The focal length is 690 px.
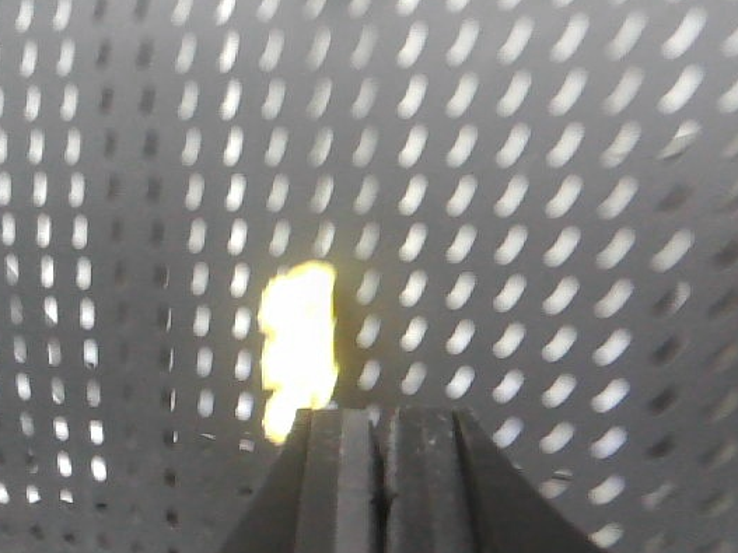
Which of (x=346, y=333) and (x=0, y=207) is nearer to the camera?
(x=346, y=333)

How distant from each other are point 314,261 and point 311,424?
5.39 inches

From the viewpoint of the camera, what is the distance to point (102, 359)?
0.267 m

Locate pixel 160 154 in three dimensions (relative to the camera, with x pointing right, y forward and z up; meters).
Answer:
(-0.074, 0.249, 0.043)

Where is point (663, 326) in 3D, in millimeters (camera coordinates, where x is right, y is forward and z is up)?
(86, 203, -15)

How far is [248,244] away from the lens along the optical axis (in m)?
0.244

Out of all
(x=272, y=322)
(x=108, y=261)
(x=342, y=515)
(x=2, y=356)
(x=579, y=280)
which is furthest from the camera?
(x=2, y=356)

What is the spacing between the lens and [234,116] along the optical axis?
9.40 inches

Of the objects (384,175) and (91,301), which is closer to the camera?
(384,175)

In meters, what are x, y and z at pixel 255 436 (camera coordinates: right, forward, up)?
(-0.041, 0.253, -0.058)

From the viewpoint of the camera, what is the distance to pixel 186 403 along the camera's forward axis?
0.851 feet

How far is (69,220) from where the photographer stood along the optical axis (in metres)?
0.263

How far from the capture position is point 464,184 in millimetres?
217

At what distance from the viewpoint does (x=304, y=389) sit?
22.0 cm

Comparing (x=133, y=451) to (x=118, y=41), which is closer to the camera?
(x=118, y=41)

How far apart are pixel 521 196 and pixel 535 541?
0.153 m

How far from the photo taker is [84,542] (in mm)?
281

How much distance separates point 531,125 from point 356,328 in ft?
0.282

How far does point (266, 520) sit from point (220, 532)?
0.648 ft

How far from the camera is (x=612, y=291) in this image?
0.207 m

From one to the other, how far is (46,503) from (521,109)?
0.776 ft

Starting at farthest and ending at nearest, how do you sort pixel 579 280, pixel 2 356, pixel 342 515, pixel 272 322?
pixel 2 356, pixel 272 322, pixel 579 280, pixel 342 515

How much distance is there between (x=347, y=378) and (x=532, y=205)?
3.32 inches
